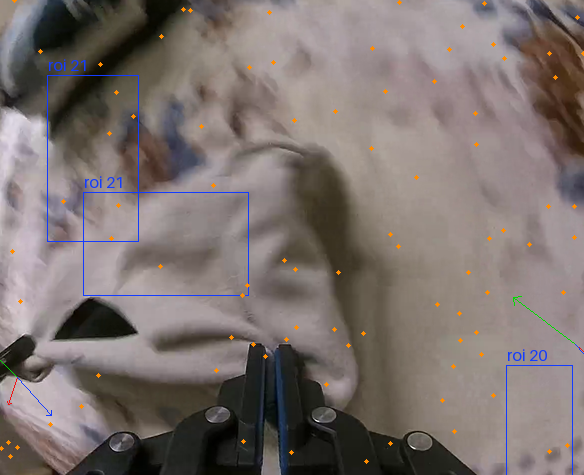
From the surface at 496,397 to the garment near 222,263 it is 17.1 centimeters.
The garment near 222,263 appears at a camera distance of 14.0 centimeters.
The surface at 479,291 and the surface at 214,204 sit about 14.9 centimeters from each other.
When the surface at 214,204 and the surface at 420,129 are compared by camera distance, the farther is the surface at 420,129.
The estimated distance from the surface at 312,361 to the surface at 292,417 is 4.9 centimeters.
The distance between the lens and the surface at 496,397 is 13.3 centimeters.
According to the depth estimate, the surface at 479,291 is 14.8 centimeters from the camera.
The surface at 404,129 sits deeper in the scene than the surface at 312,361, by 5.9 centimeters.
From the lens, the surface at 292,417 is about 7.1 centimeters away.
